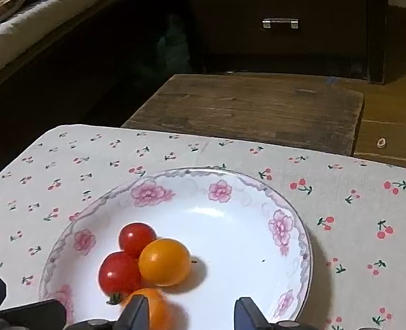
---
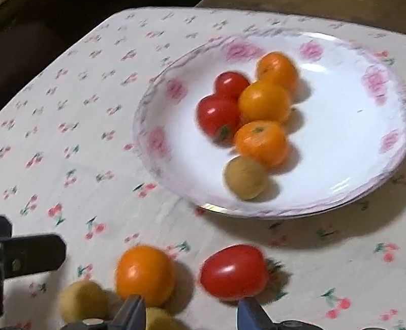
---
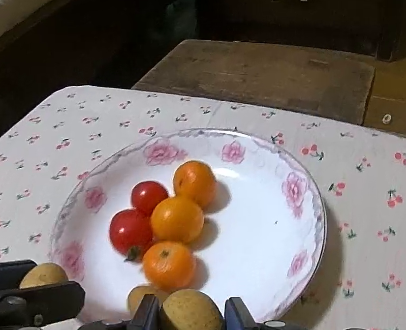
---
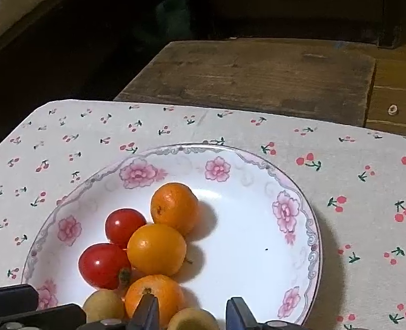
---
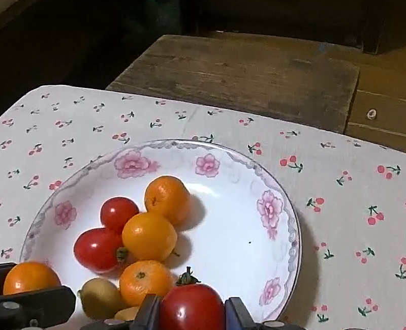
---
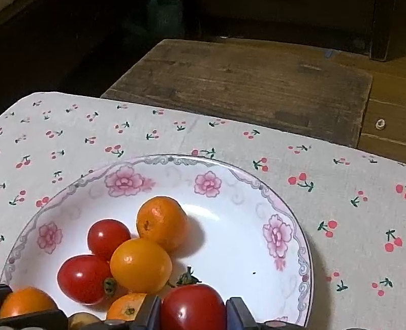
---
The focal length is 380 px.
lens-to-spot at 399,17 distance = 108.6 centimeters.
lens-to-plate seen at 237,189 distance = 24.8 centimeters.
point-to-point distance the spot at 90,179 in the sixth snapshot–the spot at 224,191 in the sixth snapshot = 9.6 centimeters.
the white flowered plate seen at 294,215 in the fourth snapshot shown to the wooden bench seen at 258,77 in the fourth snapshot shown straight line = 22.5 centimeters.
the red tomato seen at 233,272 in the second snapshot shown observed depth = 18.5 centimeters.
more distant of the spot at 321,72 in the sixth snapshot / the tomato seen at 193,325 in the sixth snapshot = The spot at 321,72 in the sixth snapshot.
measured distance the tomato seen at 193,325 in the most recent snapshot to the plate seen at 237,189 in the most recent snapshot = 13.0 centimeters.
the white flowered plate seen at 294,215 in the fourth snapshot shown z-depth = 22.1 centimeters.
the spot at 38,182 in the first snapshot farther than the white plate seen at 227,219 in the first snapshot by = 10.3 centimeters.
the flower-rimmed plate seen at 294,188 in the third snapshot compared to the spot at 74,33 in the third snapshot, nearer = The flower-rimmed plate seen at 294,188 in the third snapshot.
